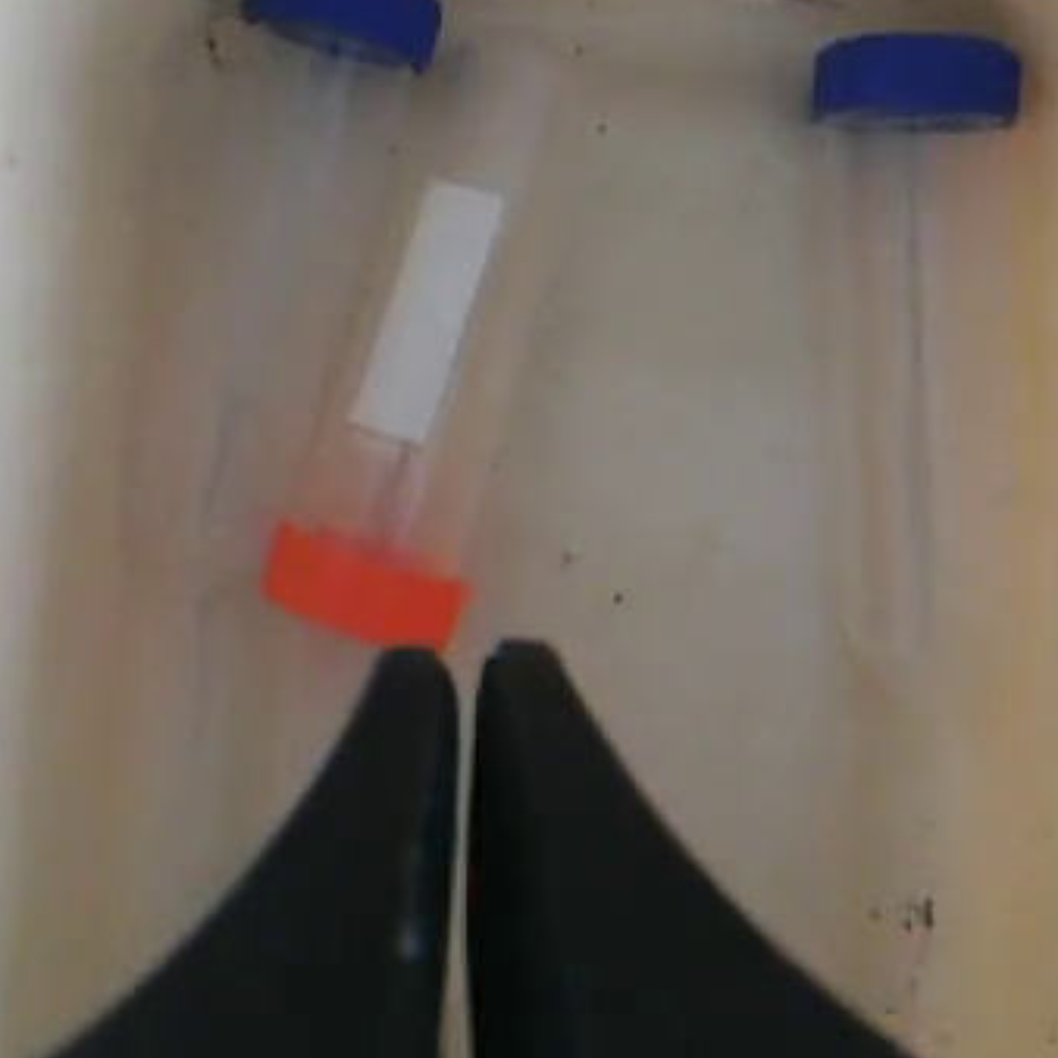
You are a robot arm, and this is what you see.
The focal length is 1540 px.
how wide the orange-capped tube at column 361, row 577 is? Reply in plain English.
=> Close to 1.2 in.
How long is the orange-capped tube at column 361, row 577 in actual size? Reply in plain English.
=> It comes to about 4.3 in.
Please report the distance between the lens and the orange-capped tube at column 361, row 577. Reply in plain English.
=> The depth is 10.3 in.
